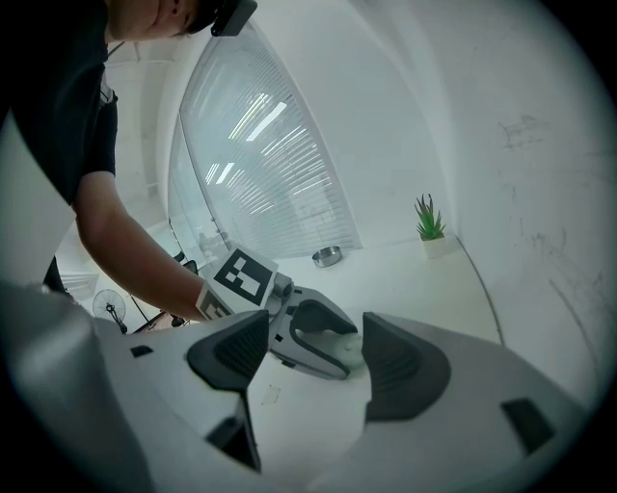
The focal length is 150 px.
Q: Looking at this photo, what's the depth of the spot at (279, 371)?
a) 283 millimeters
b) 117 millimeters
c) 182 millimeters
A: c)
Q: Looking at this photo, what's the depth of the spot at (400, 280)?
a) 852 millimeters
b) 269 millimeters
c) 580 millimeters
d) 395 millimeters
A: b)
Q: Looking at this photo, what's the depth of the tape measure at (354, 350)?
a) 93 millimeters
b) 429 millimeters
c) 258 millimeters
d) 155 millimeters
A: d)
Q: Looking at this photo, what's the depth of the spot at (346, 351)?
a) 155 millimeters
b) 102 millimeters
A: a)
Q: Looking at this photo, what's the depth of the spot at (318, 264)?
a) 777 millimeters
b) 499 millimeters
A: b)
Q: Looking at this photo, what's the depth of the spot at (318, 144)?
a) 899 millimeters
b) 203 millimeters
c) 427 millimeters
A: c)
